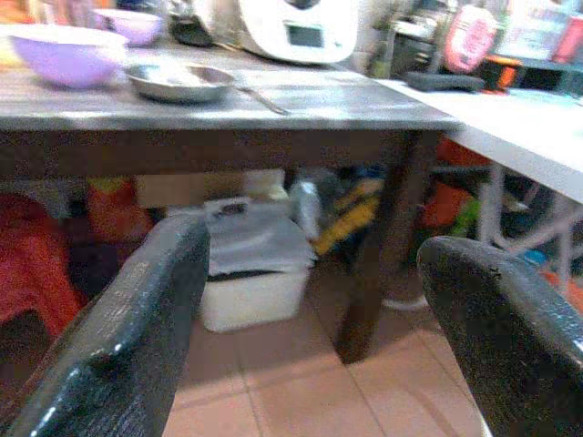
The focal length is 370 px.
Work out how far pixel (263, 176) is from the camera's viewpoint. About 116.8 centimeters from the camera.
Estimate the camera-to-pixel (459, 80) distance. The camera is 84.9 centimeters from pixel (459, 80).
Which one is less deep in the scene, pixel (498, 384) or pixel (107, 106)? The nearer one is pixel (498, 384).
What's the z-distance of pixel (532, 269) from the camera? 7.5 centimeters.
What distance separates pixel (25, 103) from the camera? Close to 43.9 centimeters.
